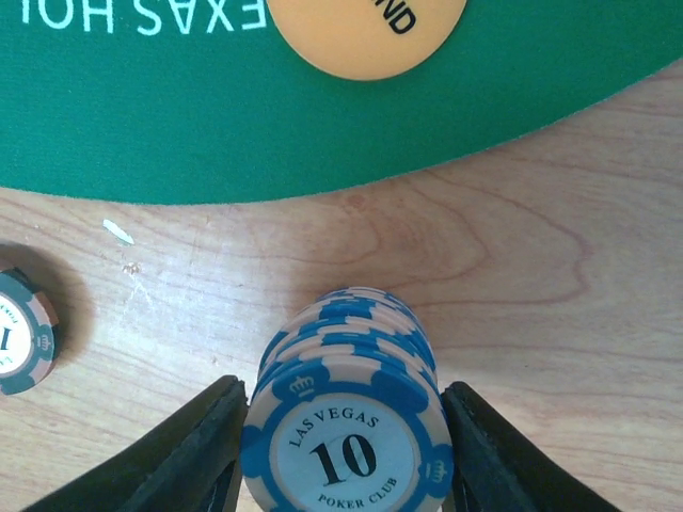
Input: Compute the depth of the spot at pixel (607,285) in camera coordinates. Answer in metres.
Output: approximately 0.114 m
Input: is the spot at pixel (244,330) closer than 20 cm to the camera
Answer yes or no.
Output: yes
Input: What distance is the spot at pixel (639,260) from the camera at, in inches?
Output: approximately 4.4 in
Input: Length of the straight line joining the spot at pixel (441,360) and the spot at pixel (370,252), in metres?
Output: approximately 0.038 m
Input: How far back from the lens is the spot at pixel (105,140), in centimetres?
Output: approximately 11.2 cm
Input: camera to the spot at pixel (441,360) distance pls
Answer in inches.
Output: approximately 4.8 in
